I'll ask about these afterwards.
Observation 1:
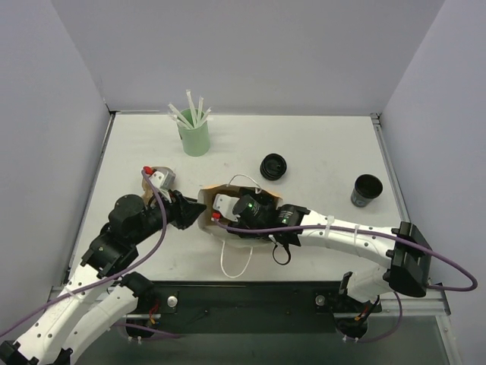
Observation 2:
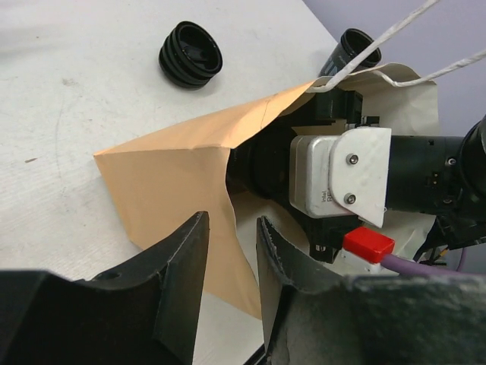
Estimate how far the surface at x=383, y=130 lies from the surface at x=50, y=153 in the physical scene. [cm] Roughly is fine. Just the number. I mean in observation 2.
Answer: 38
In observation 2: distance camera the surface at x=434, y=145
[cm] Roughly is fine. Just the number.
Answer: 20
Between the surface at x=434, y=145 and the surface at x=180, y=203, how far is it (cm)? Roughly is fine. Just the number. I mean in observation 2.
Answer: 18
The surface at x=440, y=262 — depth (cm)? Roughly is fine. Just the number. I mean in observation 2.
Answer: 57
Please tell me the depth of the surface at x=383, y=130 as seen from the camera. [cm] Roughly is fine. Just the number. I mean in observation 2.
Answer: 15
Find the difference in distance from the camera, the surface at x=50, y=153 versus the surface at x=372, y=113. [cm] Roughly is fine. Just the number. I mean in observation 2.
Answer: 12
